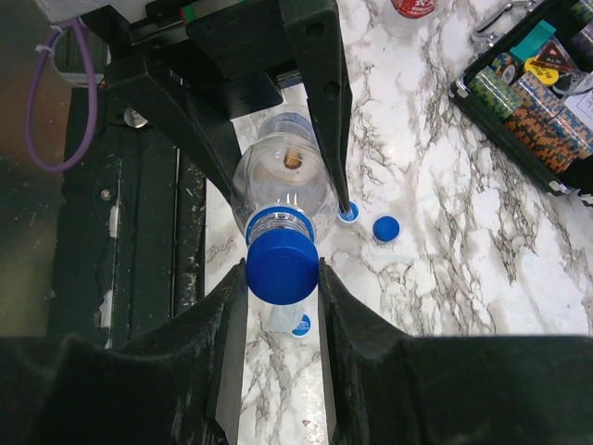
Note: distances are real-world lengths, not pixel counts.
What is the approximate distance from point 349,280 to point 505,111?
295 millimetres

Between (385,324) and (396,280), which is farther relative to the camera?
(396,280)

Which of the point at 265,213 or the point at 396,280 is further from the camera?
the point at 396,280

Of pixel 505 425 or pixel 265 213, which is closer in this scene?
pixel 505 425

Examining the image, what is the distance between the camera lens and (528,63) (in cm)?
50.5

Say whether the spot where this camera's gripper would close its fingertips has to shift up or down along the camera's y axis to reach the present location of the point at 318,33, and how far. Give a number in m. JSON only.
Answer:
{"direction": "up", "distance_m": 0.095}

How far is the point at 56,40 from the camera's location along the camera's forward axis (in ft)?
1.450

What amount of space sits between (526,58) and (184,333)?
0.607 meters

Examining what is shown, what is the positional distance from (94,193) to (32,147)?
0.081 m

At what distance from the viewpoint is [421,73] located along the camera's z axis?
19.90 inches

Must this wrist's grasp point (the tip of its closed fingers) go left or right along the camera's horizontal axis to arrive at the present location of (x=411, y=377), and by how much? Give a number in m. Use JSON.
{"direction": "right", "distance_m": 0.016}

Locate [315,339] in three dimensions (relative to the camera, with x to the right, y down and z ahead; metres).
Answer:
(0.019, 0.129, 0.409)

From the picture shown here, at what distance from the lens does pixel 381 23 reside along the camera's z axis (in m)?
0.515

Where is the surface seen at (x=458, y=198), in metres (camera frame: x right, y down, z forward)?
(0.207, -0.033, 0.470)

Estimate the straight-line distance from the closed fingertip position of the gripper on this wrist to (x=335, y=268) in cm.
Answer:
28.7

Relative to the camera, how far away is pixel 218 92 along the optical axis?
20.0 centimetres

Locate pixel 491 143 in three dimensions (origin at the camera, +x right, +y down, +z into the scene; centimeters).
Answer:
(26.4, -11.1, 49.6)

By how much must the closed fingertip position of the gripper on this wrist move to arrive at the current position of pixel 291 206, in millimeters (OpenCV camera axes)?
(3, -28, 17)

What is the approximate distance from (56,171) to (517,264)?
54.8cm

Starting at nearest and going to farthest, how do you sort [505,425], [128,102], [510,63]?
[505,425], [128,102], [510,63]

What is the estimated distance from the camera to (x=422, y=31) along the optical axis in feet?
1.712

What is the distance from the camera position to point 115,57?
16.0 centimetres

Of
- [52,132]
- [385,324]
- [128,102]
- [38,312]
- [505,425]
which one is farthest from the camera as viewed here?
[52,132]

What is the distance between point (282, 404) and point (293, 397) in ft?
0.046

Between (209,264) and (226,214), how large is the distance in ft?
0.200

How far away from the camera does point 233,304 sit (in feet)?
0.330

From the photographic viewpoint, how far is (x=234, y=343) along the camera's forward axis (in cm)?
9.5
